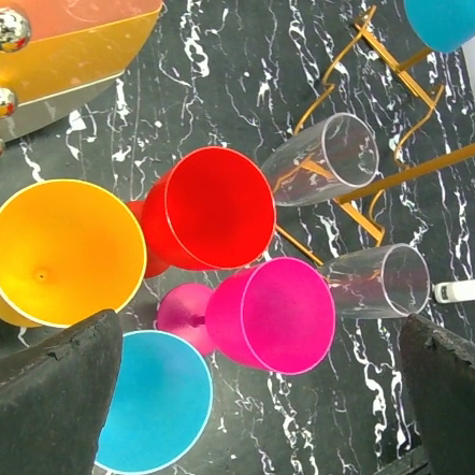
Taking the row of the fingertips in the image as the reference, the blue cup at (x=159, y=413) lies below it.
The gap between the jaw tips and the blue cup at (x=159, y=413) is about 19.7 cm.
